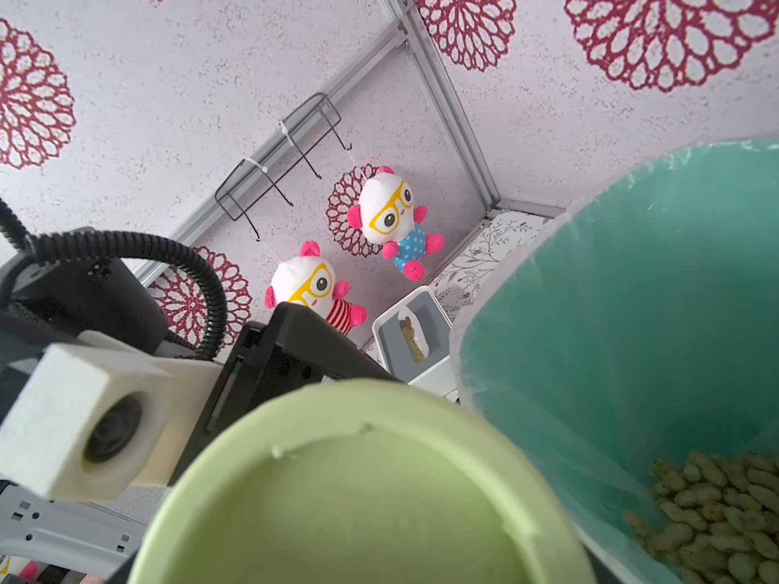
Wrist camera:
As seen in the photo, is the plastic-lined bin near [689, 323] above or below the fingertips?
above
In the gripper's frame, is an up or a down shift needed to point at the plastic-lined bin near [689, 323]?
down
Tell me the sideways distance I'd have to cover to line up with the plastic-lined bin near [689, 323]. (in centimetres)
right: 23.6 cm
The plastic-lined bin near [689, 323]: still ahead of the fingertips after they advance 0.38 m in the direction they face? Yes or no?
no
